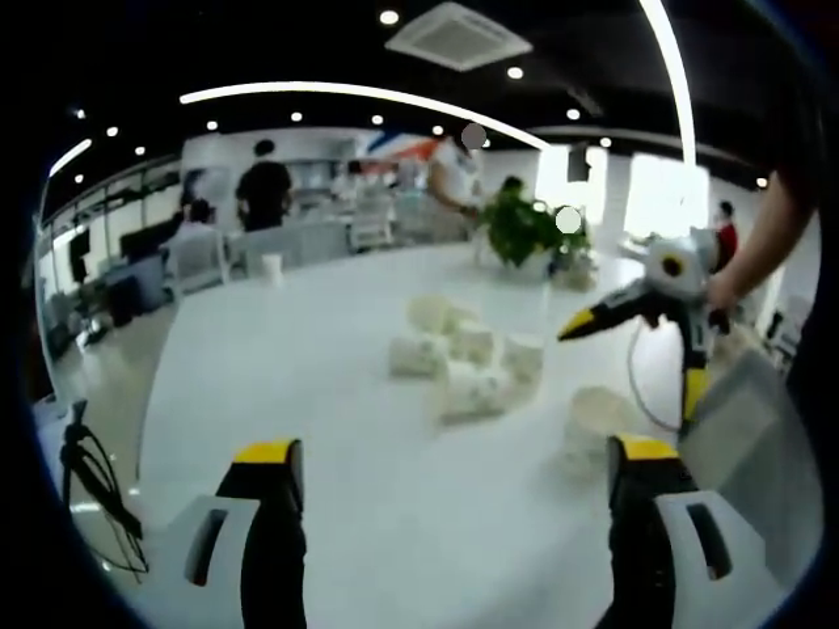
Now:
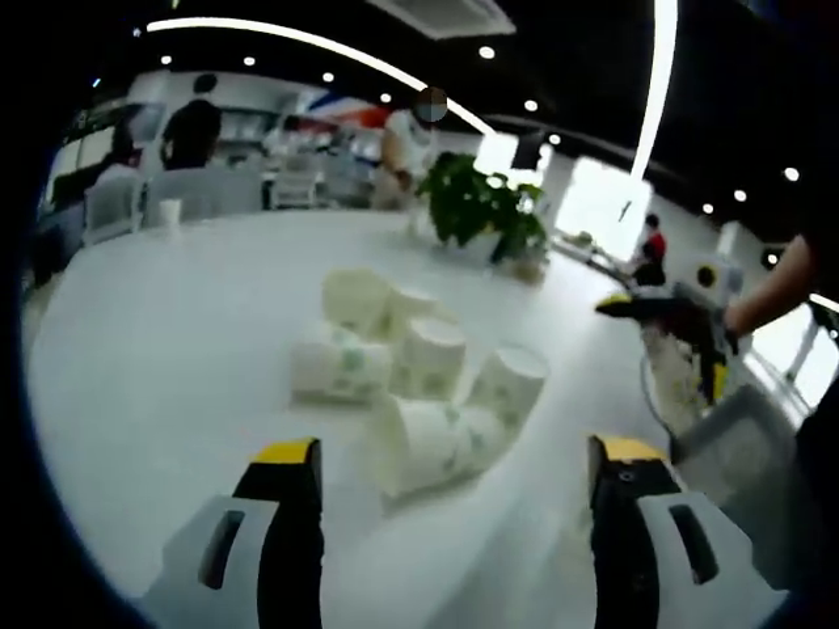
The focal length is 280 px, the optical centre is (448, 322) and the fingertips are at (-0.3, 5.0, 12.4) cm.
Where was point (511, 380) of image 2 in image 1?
[518, 349]
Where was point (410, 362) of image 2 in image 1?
[457, 343]
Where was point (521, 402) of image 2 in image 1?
[528, 365]
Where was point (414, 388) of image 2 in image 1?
[462, 358]
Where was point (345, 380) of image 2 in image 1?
[423, 357]
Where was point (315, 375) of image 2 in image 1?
[405, 356]
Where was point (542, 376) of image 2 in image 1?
[541, 347]
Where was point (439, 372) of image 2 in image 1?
[477, 349]
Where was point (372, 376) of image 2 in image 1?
[439, 354]
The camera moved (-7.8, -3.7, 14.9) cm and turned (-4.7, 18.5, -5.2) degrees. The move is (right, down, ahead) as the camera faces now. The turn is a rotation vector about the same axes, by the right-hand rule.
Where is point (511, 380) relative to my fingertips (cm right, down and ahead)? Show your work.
In image 1: (518, 349)
Lens distortion: small
With the camera's turn undone = (518, 349) rotated by (4.7, -18.5, 5.2) degrees = (424, 327)
Parallax in x = 424 − 511 = -87 px
Pixels from centre = 424 − 448 = -24 px
Depth = (focal length × move right − pixels from centre × move ahead) / parallax = (280 × (-7.8) − (-24) × 14.9) / (-87) = (-2184 − (-357.6)) / (-87) = -1826.4 / (-87) = 21.0 cm
Right of the camera ≈ 4.9 cm
Down from the camera ≈ 4.5 cm
Offset = (right, down, depth) − fingertips = (4.9, 4.5, 21.0) − (-0.3, 5.0, 12.4) = (5.2, -0.5, 8.6) cm
Between the fingers? no
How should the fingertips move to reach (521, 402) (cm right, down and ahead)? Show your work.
In image 1: (528, 365)
Lens distortion: small
With the camera's turn undone = (528, 365) rotated by (4.7, -18.5, 5.2) degrees = (432, 343)
Parallax in x = 432 − 521 = -89 px
Pixels from centre = 432 − 448 = -16 px
Depth = (focal length × move right − pixels from centre × move ahead) / parallax = (280 × (-7.8) − (-16) × 14.9) / (-89) = (-2184 − (-238.4)) / (-89) = -1945.6 / (-89) = 21.9 cm
Right of the camera ≈ 6.0 cm
Down from the camera ≈ 6.6 cm
Offset = (right, down, depth) − fingertips = (6.0, 6.6, 21.9) − (-0.3, 5.0, 12.4) = (6.3, 1.6, 9.5) cm
Between the fingers? no
